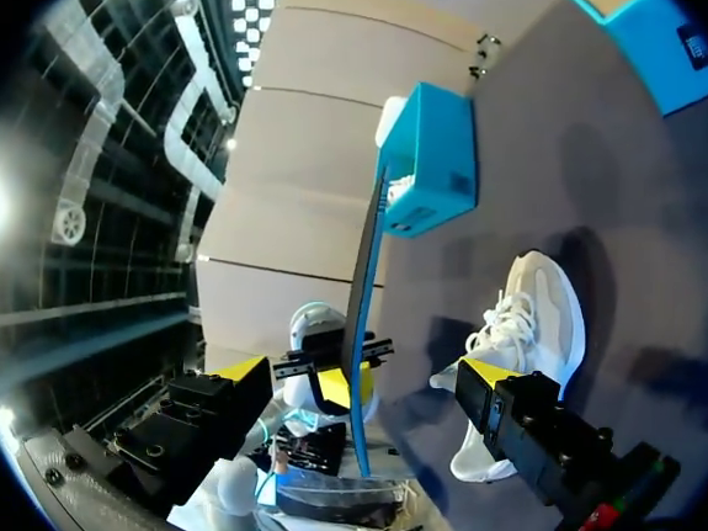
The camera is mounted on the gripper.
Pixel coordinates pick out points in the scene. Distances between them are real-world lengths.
1. I want to know how far point (262,279) is from point (249,154). Tell me briefly.
distance from point (262,279) to point (249,154) is roughly 0.97 m
2. How far into the scene is point (463,368), counting from the camera? Tell me briefly.
The camera is separated from point (463,368) by 0.10 m.
3. Compare point (234,65) with point (246,344): which one is closer to the camera? Use a full sentence.
For point (234,65) versus point (246,344), closer to the camera is point (246,344).
4. Please report the distance between the lens and point (275,317). Tell me briefly.
The distance between the lens and point (275,317) is 1.81 m.
5. Which one is farther, camera-wise: point (454,196) or point (249,154)? Use a full sentence.
Of point (454,196) and point (249,154), the one sitting further away is point (249,154).
